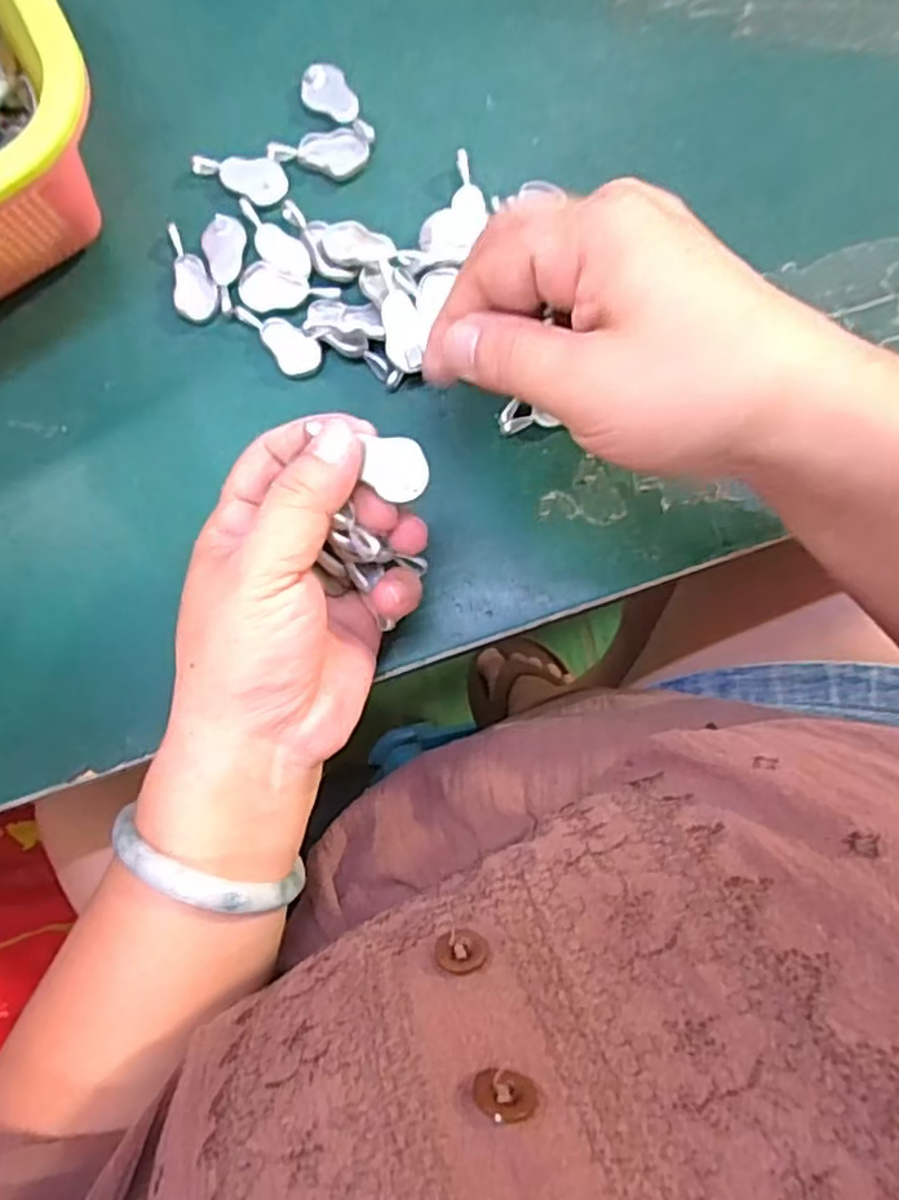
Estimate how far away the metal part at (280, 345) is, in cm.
30.6
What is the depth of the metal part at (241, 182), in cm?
31.0
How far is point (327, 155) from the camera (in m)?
0.304
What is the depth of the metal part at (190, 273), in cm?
31.3
